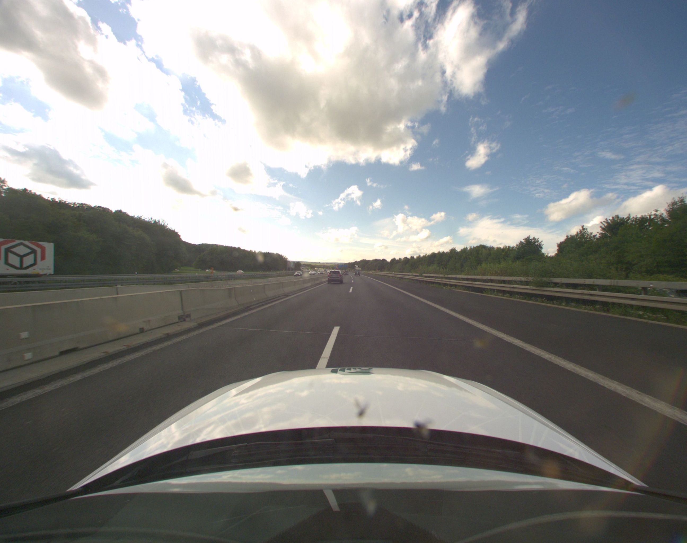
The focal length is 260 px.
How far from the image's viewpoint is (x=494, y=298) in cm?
1316

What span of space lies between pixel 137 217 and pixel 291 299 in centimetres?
8997

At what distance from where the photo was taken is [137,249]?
58.9 m

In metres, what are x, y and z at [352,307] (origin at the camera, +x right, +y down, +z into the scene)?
(0.20, 1.56, 10.95)

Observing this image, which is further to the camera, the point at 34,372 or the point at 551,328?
the point at 551,328

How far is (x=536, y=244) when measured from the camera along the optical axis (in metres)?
47.7

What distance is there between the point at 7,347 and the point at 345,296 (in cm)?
1288

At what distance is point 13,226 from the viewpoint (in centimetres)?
3212

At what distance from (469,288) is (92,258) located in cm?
5714

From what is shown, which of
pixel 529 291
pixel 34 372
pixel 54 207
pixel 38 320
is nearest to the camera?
pixel 34 372

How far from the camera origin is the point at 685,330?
236 inches

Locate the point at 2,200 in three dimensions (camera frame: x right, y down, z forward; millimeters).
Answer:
(-44241, -8797, 32895)

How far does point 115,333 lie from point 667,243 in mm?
39806

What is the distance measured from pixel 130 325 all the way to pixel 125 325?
0.12m

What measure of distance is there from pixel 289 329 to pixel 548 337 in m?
6.09

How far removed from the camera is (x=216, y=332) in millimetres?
6575

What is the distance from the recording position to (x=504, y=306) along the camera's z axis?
411 inches

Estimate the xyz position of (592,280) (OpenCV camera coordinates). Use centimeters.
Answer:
(869, 37, 916)

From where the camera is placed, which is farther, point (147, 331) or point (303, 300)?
point (303, 300)

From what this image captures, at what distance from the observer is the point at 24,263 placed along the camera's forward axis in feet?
67.0

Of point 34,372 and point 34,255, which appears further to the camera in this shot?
point 34,255

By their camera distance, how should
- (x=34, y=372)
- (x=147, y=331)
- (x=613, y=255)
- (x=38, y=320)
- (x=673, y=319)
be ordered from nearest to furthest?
1. (x=34, y=372)
2. (x=38, y=320)
3. (x=147, y=331)
4. (x=673, y=319)
5. (x=613, y=255)

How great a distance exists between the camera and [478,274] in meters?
17.9
